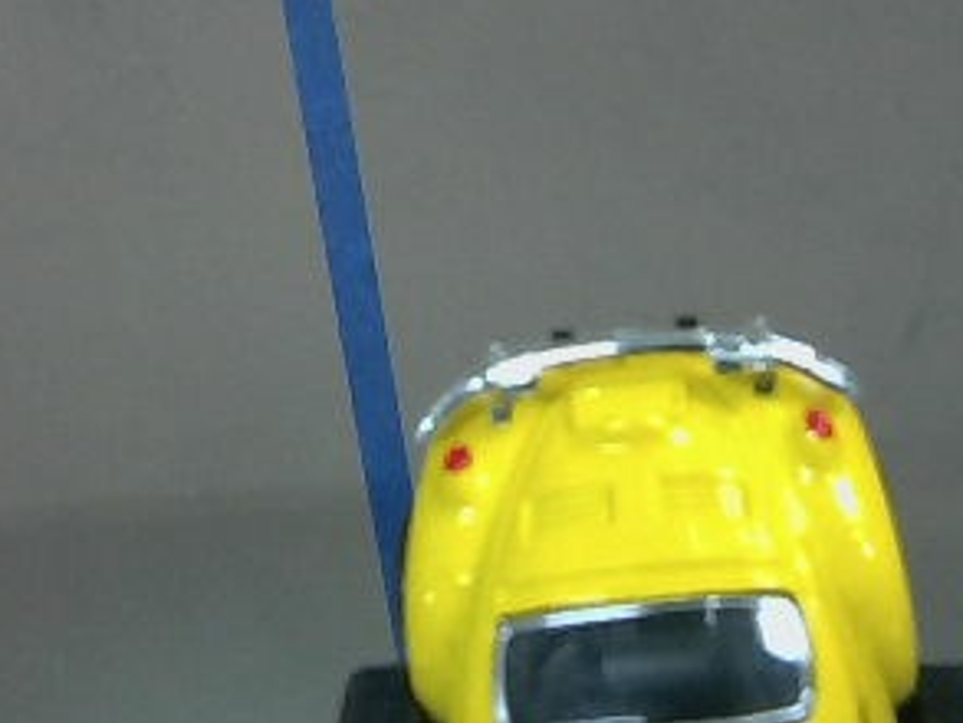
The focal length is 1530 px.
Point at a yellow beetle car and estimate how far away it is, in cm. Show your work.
Pixel: (655, 576)
Edges: (409, 666), (915, 656)
Size in the image = √((915 - 409)² + (666 - 656)²) = 506 px
True size ≈ 4.5 cm
Depth = focal length · true size / size in the image = 1530 · 4.5 / 506 = 13.6 cm
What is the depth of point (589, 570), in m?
0.129
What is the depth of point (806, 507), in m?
0.134
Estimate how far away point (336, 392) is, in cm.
32.7
